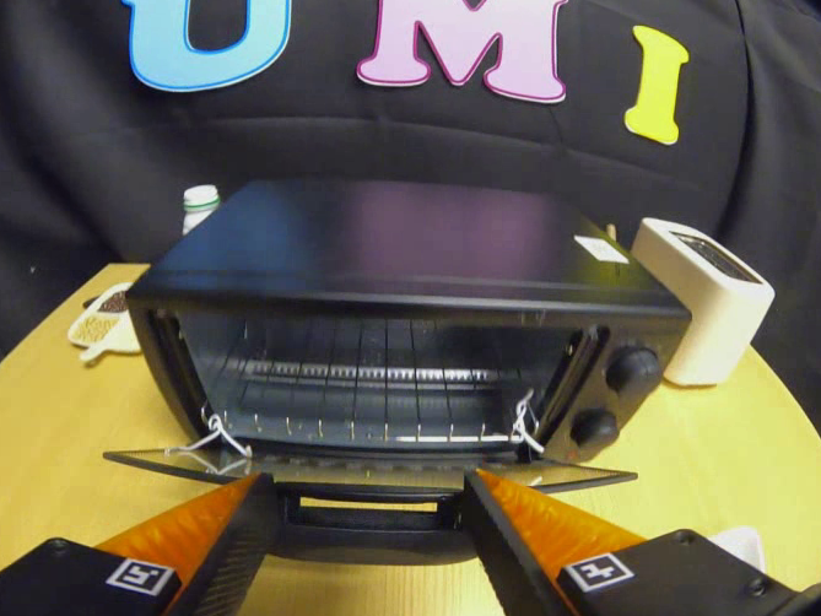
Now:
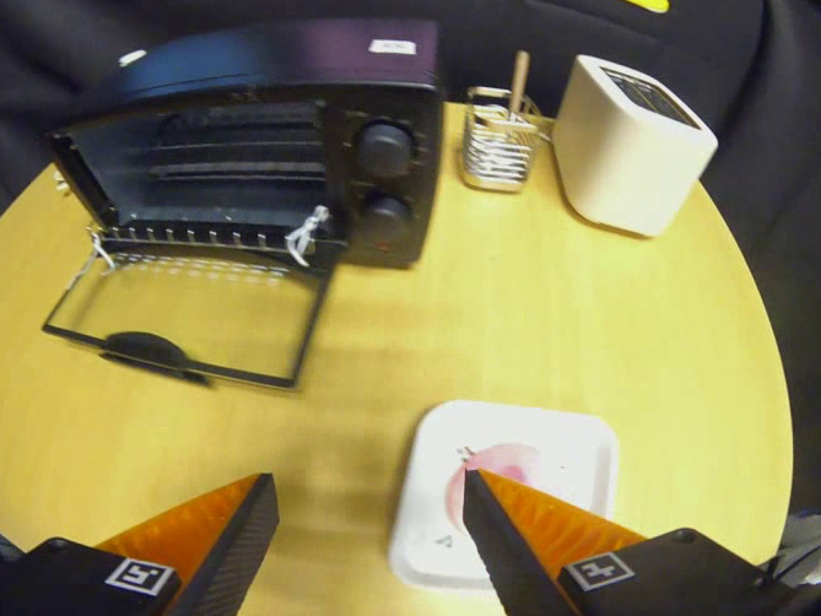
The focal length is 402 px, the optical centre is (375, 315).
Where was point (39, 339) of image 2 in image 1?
hidden
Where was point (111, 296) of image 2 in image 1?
hidden
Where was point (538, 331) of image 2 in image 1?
[683, 494]
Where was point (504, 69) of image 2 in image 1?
hidden
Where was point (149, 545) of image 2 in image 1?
on the gripper
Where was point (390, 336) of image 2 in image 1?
hidden
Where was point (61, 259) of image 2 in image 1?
[104, 453]
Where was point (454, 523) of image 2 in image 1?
out of view
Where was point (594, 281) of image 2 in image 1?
[700, 438]
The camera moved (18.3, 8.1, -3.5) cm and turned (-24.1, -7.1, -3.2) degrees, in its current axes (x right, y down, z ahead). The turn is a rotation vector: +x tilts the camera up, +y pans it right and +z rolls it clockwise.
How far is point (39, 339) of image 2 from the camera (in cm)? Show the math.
Match in image 1: hidden, so can't triangulate
Estimated depth ≈ 33.3 cm
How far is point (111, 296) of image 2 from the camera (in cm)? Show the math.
Match in image 1: hidden, so can't triangulate
Estimated depth ≈ 35.8 cm
